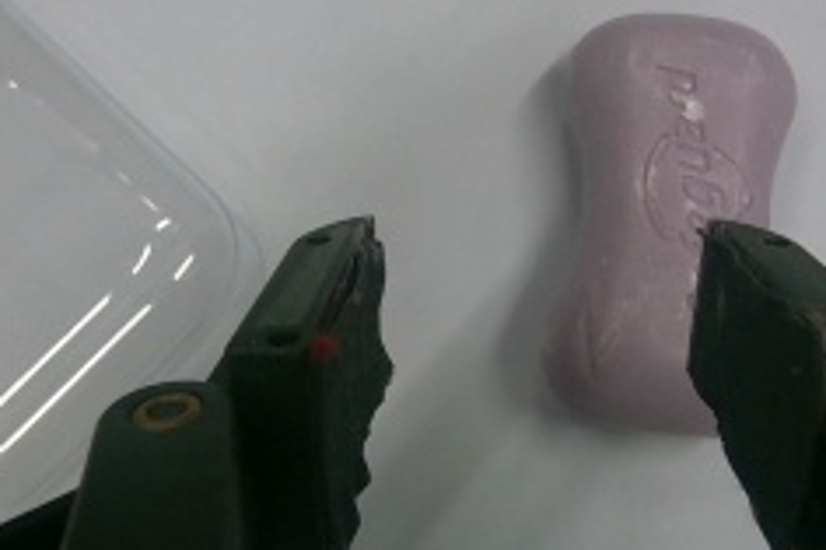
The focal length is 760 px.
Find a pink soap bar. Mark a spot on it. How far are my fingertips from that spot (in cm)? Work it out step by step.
Where the fingertips would meet: at (534, 306), depth: about 11.4 cm
Pink soap bar: at (663, 211), depth: about 15.1 cm
Ahead = object depth - fingertip depth = 15.1 - 11.4 = 3.7 cm
Right of the fingertips: about 2.9 cm
Down from the fingertips: about -1.6 cm
Straight-line distance = sqrt(ahead^2 + right^2 + down^2) = sqrt(3.7^2 + 2.9^2 + (-1.6)^2) = 5.0 cm
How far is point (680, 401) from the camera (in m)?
0.146
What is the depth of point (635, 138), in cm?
15.7
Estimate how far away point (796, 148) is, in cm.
18.9
